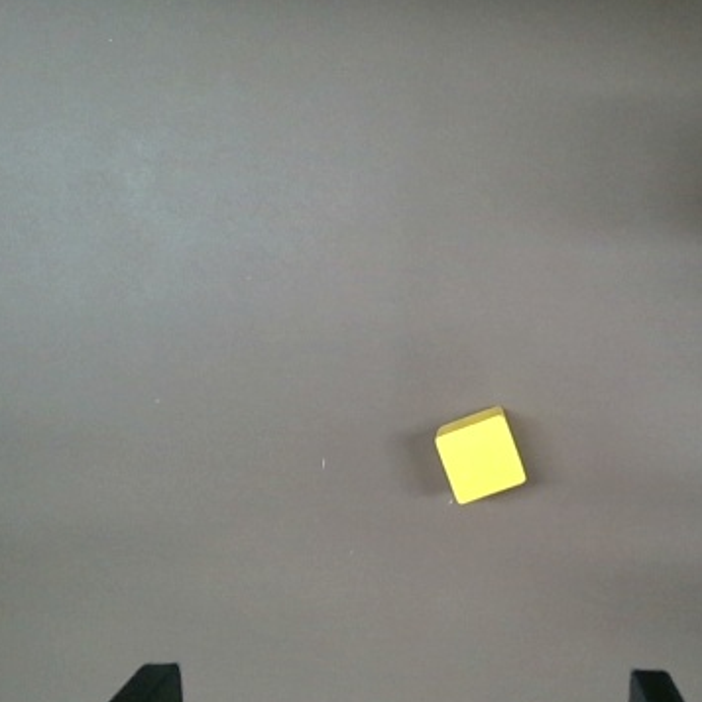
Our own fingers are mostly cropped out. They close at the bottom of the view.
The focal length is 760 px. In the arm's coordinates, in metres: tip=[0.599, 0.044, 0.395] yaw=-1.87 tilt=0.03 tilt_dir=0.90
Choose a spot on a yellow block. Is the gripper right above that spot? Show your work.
Yellow block: pixel (478, 449)
Where the gripper would land: (457, 447)
Gap right in the picture ≈ 0.014 m
Gap up in the picture ≈ -0.002 m
Picture right, in the arm's axes = (cos(yaw), sin(yaw)) = (cos(-1.87), sin(-1.87)) = (-0.295, -0.956)
Picture up, in the arm's axes = (-sin(yaw), cos(yaw)) = (0.956, -0.295)
Move = gap right × picture right + gap up × picture up = 0.014 × (-0.295, -0.956) + (-0.002) × (0.956, -0.295) = (-0.006, -0.013) m
Goal = tip + move = (0.599, 0.044) + (-0.006, -0.013) = (0.593, 0.031) m
Length of the move = √((-0.006)² + (-0.013)²) = 0.014 m
Lined up (within 0.02 m)? 0.014 < 0.02, so yes
